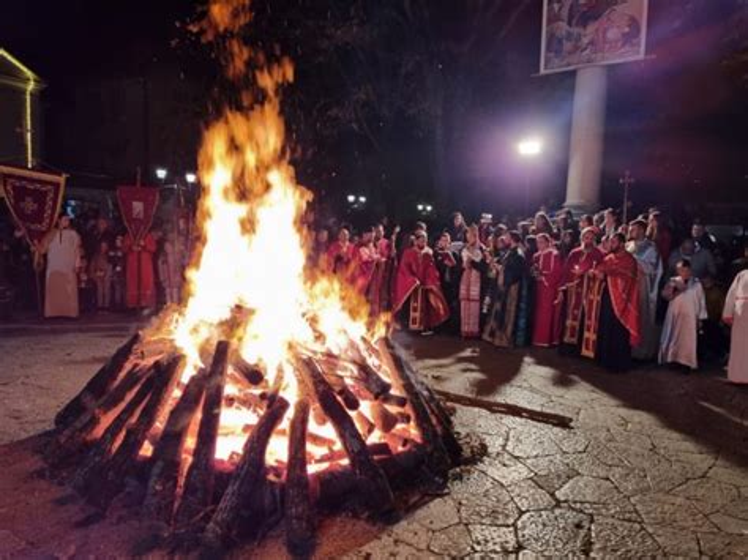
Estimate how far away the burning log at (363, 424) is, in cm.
494.5
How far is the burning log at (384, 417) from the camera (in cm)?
502.3
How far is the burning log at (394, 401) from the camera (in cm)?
496.9
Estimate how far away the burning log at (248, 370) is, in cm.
480.1
